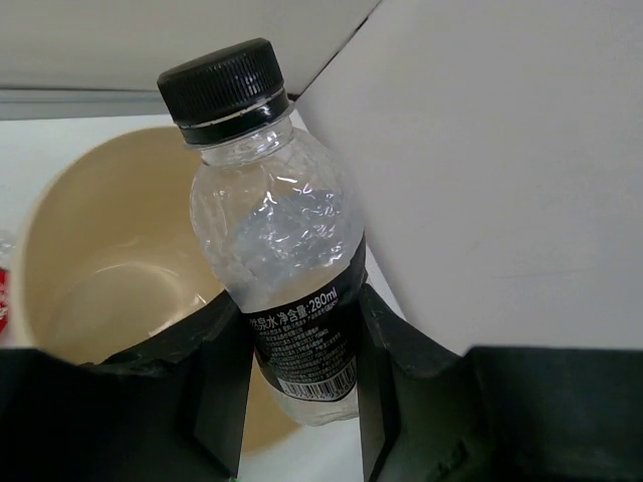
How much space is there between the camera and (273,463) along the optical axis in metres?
0.484

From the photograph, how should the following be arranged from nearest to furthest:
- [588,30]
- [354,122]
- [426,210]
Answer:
[588,30], [426,210], [354,122]

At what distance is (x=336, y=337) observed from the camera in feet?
0.395

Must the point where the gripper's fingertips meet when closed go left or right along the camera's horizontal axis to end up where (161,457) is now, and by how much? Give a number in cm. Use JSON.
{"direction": "left", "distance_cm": 2.1}

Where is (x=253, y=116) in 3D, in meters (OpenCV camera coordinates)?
(-0.016, -0.030, 0.093)

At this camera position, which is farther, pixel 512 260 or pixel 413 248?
pixel 413 248

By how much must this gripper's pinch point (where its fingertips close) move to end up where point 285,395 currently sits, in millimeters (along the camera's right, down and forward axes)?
(-6, 34, -17)

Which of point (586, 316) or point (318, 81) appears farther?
point (318, 81)

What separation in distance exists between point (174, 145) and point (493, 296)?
52.2cm

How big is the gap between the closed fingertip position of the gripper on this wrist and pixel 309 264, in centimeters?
4.4

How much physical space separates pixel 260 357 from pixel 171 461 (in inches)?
2.37

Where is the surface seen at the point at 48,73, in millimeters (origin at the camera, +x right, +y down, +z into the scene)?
(-333, -209, 477)

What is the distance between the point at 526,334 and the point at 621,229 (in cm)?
20.1

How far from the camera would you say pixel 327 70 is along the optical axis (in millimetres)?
741

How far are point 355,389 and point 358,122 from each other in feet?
2.118

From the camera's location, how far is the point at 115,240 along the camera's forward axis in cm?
36.0

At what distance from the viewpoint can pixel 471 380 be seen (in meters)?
0.039

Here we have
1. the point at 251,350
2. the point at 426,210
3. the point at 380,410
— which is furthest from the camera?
the point at 426,210

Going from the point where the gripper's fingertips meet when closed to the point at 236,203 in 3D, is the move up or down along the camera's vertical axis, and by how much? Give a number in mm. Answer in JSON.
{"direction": "up", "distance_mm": 27}

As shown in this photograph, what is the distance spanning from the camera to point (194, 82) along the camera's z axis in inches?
3.45

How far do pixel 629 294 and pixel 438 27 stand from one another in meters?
0.451

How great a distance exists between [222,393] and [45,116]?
54.3 centimetres

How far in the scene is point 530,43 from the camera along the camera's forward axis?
50.5cm

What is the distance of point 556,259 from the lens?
54.5cm

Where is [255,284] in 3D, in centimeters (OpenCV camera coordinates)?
(-1.8, 1.1, 10.7)

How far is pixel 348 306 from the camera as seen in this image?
0.120m
